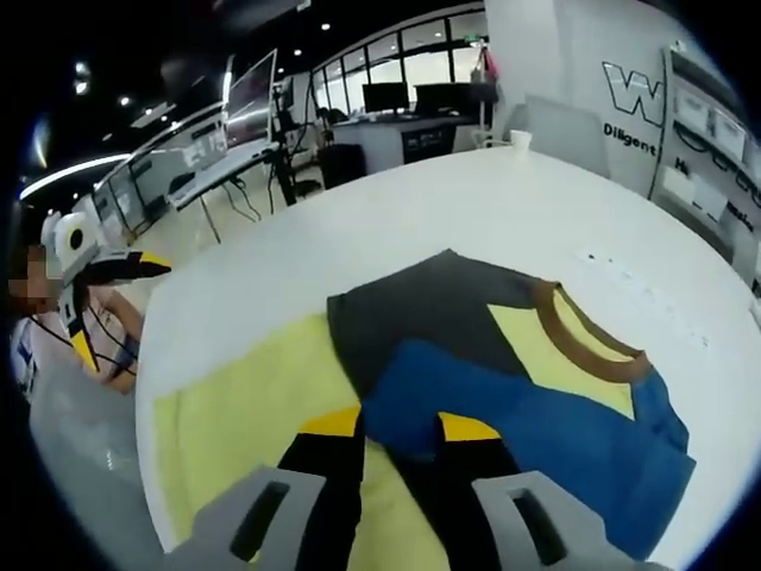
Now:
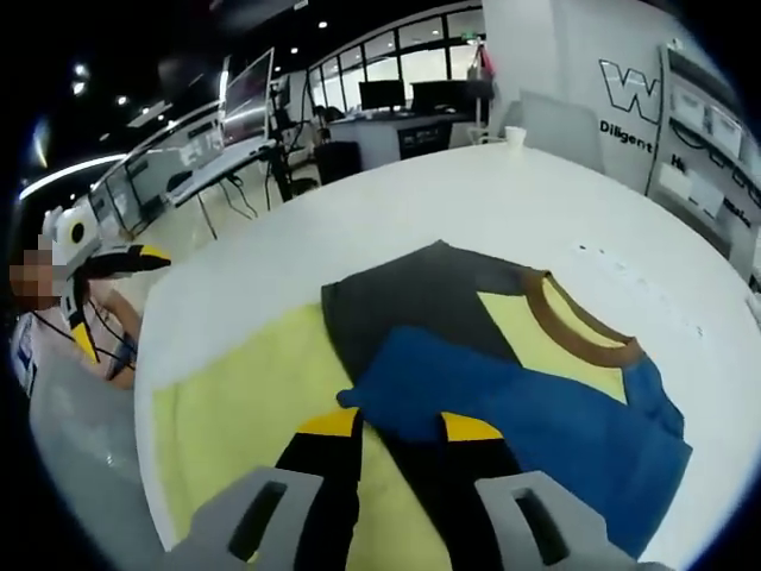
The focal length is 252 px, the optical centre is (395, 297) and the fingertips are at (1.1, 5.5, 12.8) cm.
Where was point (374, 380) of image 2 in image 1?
[380, 392]
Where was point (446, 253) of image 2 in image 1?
[455, 263]
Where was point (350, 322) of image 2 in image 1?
[356, 334]
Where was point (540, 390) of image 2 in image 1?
[550, 407]
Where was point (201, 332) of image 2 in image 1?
[203, 340]
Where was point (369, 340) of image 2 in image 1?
[376, 354]
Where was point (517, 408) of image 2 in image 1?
[527, 426]
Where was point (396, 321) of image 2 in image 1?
[404, 334]
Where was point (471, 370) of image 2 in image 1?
[481, 387]
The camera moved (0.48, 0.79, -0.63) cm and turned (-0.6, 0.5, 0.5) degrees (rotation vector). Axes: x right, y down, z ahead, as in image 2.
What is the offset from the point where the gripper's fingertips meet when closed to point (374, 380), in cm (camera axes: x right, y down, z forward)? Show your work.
Same point in image 1: (380, 392)
Lens distortion: too large to triangulate
Depth ≈ 17.0 cm
Right of the camera ≈ -1.4 cm
Down from the camera ≈ 5.9 cm
Offset = (right, down, depth) - fingertips = (-1.4, 5.9, 17.0) - (1.1, 5.5, 12.8) = (-2.5, 0.4, 4.2) cm
If I closed now, would that point be between the fingertips? no
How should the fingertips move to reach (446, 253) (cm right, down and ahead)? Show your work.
Same point in image 1: (455, 263)
Lens distortion: small
With the camera's turn undone = (455, 263) rotated by (0.6, -0.5, -0.5) degrees = (452, 260)
Disparity in y = 260 - 253 = 7 px, too small to triangulate
Depth ≈ 25.9 cm
Right of the camera ≈ 5.4 cm
Down from the camera ≈ -4.5 cm
Offset = (right, down, depth) - fingertips = (5.4, -4.5, 25.9) - (1.1, 5.5, 12.8) = (4.3, -10.0, 13.1) cm
If I closed now, would that point be between the fingertips? no
